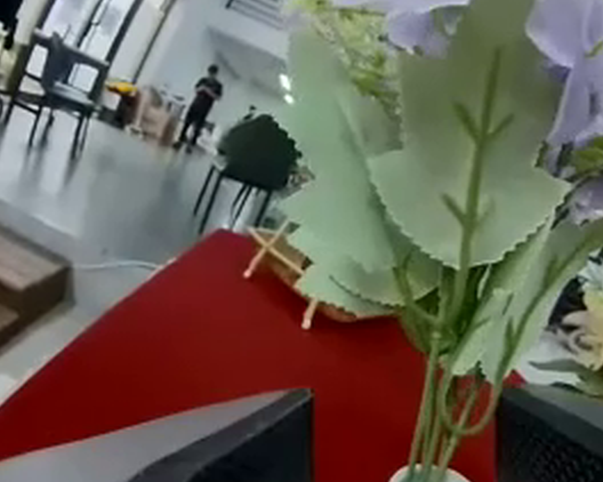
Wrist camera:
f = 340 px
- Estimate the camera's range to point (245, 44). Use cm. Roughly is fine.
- roughly 556 cm
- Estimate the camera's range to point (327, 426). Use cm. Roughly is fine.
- roughly 29 cm
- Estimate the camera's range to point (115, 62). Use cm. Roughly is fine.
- roughly 467 cm
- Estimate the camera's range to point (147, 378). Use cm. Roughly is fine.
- roughly 27 cm
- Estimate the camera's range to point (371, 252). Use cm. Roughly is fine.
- roughly 11 cm
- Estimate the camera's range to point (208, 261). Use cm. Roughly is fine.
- roughly 55 cm
